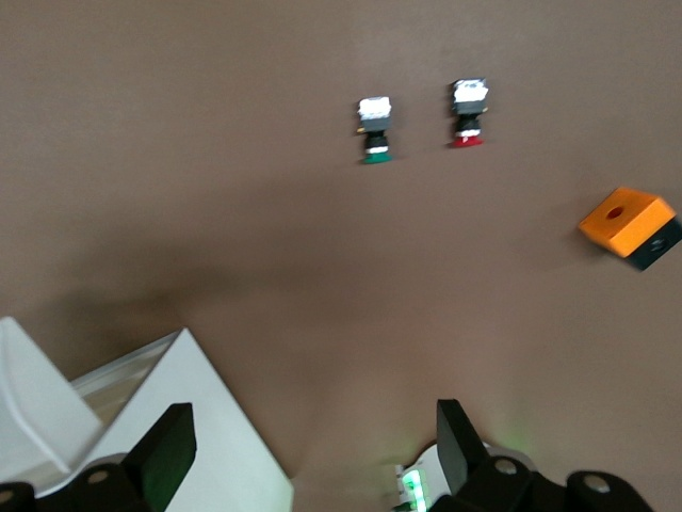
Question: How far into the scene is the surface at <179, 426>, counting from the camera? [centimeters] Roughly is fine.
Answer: 13 centimeters.

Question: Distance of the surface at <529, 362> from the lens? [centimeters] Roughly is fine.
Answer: 64 centimeters.

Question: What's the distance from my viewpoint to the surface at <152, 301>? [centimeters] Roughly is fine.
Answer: 62 centimeters.

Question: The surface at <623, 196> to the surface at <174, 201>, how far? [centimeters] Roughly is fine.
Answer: 60 centimeters.

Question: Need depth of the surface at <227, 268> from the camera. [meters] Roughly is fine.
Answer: 0.60 meters.

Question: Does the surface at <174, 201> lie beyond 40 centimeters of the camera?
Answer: Yes.

